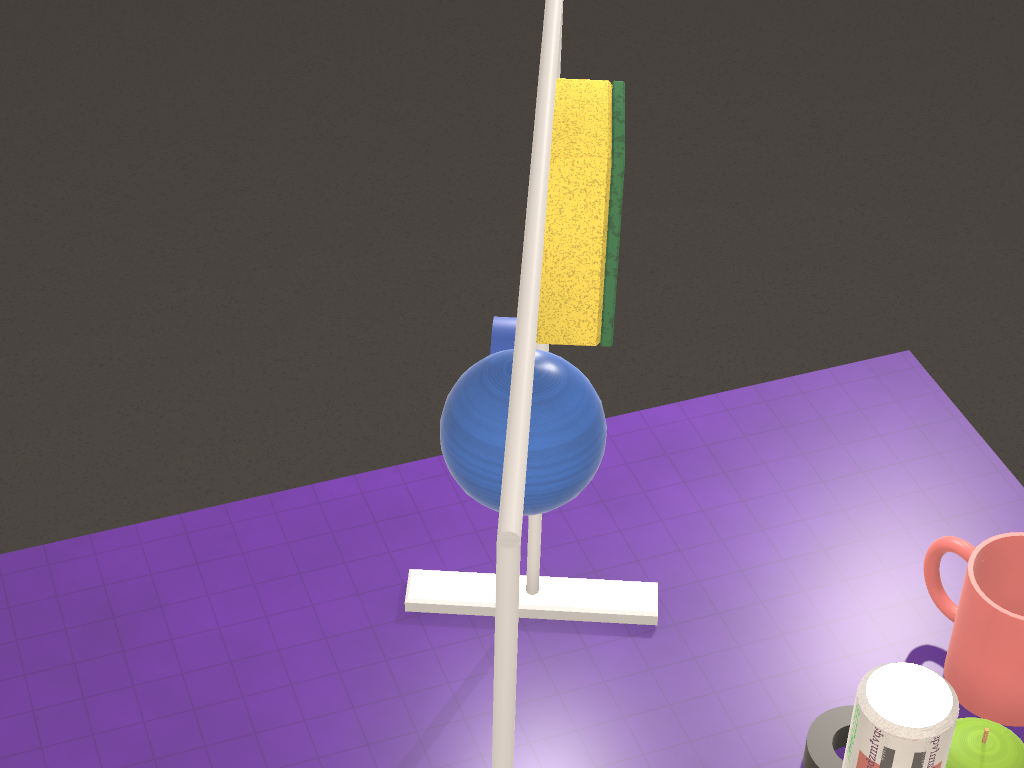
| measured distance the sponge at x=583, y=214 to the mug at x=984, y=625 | 41.2 cm |
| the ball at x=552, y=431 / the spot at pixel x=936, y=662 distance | 55.4 cm |
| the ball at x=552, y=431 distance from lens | 75.3 cm |
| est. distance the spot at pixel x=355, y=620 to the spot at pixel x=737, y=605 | 24.4 cm |
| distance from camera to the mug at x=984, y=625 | 114.9 cm |
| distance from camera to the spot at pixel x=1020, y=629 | 113.3 cm |
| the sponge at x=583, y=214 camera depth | 89.9 cm |
